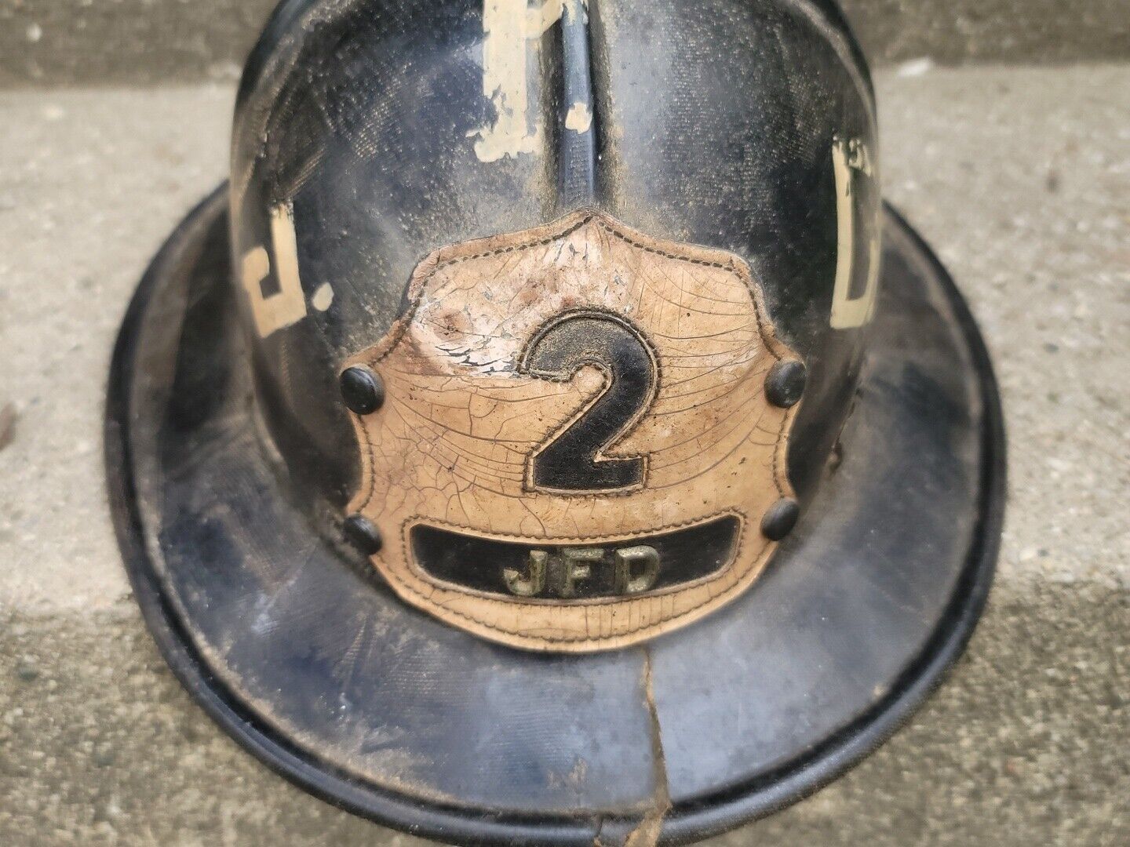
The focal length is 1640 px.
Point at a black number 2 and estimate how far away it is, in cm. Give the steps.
Position in the image: (603, 412)
Edge pixels: (585, 492), (597, 313)
Apparent span = √((597 − 585)² + (492 − 313)²) = 179 px
True span ≈ 5.5 cm
Distance = focal length × true span ÷ apparent span = 1640 × 5.5 ÷ 179 = 50.4 cm
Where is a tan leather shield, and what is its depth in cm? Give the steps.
Position in the image: (573, 435)
Edge pixels: (428, 611), (726, 252)
Apparent span = √((726 − 428)² + (611 − 252)²) = 467 px
True span ≈ 14.7 cm
Distance = focal length × true span ÷ apparent span = 1640 × 14.7 ÷ 467 = 51.6 cm
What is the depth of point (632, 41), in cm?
49.9
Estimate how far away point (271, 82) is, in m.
0.532
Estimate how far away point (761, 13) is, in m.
0.516
